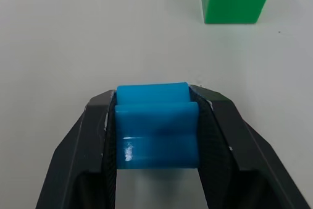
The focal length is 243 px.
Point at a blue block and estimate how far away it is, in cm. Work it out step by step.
Location: (157, 126)
Edges: (157, 84), (157, 167)
Span in pixels = 167 - 84 = 83 px
True span: about 2.8 cm
Distance = focal length * true span / span in pixels = 243 * 2.8 / 83 = 8.2 cm
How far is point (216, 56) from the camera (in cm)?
12.6
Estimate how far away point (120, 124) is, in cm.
8.1
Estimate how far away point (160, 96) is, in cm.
8.5
